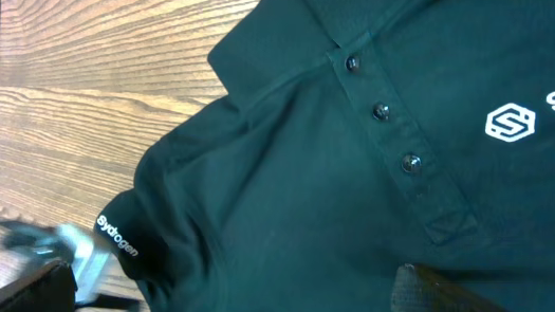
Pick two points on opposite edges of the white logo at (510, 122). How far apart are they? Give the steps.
Actual size ≈ 2.0 cm
Edges: (508, 142), (512, 104)
Size in pixels = √((512 - 508)² + (142 - 104)²) = 38 px
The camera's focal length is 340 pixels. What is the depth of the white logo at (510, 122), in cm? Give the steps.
Distance = focal length × actual size / size in pixels = 340 × 2.0 / 38 = 17.9 cm
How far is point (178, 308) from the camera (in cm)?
28.8
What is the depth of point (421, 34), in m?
0.20
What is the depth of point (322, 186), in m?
0.23
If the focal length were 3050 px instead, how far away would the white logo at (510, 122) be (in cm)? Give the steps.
Distance = focal length × actual size / size in pixels = 3050 × 2.0 / 38 = 160.5 cm
